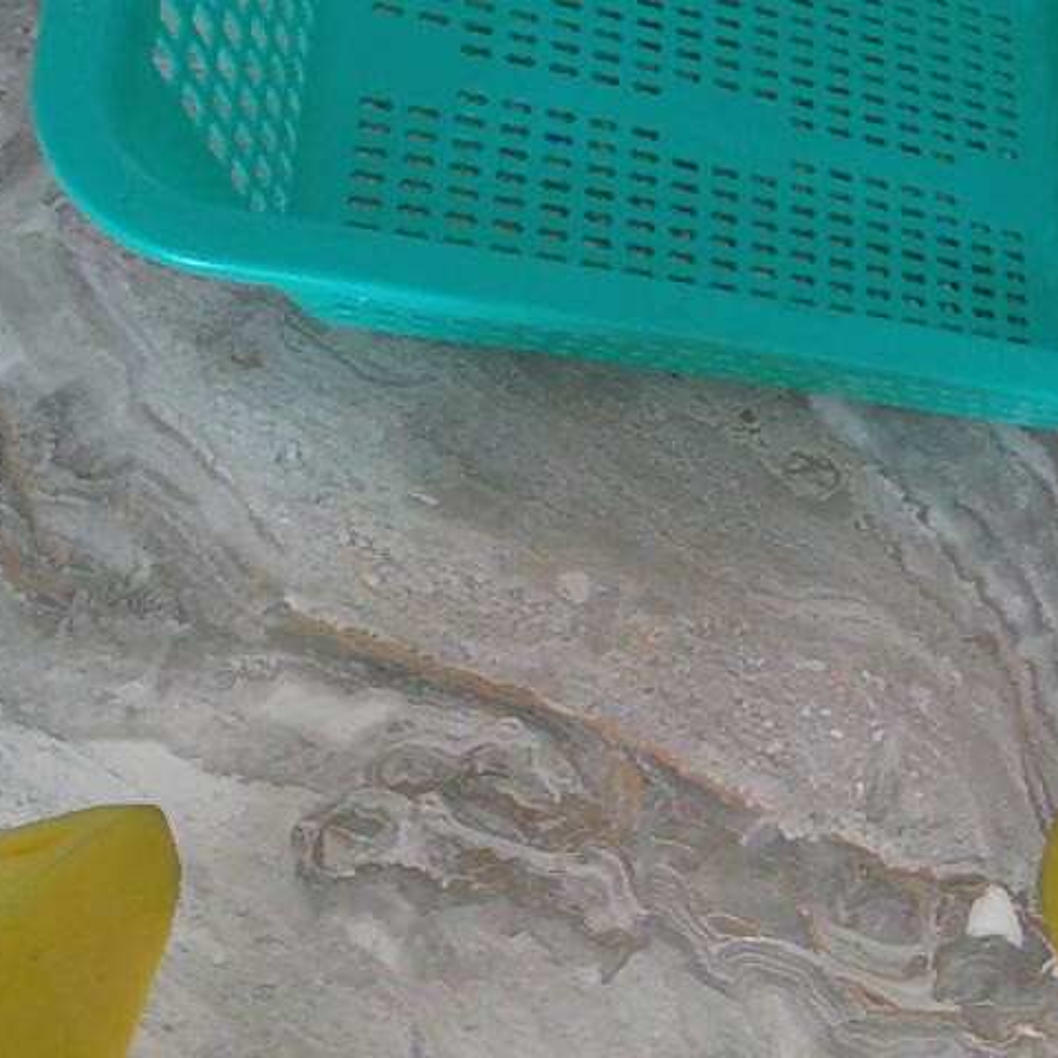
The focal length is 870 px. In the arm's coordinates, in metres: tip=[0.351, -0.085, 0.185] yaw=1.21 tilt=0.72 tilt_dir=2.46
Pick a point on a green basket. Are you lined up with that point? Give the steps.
Green basket: at (968, 208)
Going straight down, the gripper lands at: (454, 779)
Gap right in the image ≈ 0.188 m
Gap up in the image ≈ 0.211 m
Image right, in the arm's axes = (cos(yaw), sin(yaw)) = (cos(1.21), sin(1.21)) = (0.353, 0.936)
Image up, in the arm's axes = (-sin(yaw), cos(yaw)) = (-0.936, 0.353)
Move = gap right · image right + gap up · image up = 0.188 · (0.353, 0.936) + 0.211 · (-0.936, 0.353) = (-0.131, 0.250) m
Goal = tip + move = (0.351, -0.085) + (-0.131, 0.250) = (0.220, 0.165) m
Distance to move = √((-0.131)² + 0.250²) = 0.282 m
Lined up (within 0.02 m)? 0.282 ≥ 0.02, so no
